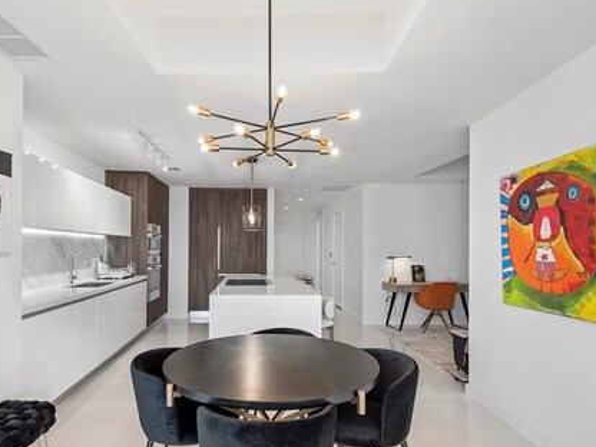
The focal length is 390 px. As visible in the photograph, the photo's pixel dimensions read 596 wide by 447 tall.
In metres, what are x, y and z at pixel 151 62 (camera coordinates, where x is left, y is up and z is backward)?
(0.97, 1.04, -2.55)

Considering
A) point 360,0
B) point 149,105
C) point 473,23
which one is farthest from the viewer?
point 149,105

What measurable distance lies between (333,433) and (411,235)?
6083 mm

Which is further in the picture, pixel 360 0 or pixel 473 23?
pixel 360 0

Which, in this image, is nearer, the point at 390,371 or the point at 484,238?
the point at 390,371

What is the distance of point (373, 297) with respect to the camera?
23.2ft

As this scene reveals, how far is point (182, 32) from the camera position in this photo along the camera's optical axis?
2.68 metres

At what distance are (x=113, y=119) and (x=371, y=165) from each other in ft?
11.3

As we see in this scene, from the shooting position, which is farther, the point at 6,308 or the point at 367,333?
the point at 367,333

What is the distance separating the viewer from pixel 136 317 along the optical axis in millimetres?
5027

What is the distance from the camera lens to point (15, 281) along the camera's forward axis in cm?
240

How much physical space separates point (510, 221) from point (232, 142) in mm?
2842

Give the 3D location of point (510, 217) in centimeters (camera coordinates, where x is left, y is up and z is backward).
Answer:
(-161, 3, -316)

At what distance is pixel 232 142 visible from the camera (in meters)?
4.44

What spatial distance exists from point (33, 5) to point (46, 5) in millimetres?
65

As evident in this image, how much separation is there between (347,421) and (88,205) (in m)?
3.67

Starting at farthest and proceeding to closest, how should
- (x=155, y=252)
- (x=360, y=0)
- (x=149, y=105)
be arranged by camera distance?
(x=155, y=252)
(x=149, y=105)
(x=360, y=0)

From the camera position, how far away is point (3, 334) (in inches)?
89.4

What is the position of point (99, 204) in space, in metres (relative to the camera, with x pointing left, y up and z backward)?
(2.40, 0.23, -4.53)

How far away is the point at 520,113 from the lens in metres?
3.15

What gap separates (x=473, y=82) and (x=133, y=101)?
2.54 meters

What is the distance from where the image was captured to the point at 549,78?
2.85 metres

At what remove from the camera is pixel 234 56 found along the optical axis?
8.83 feet
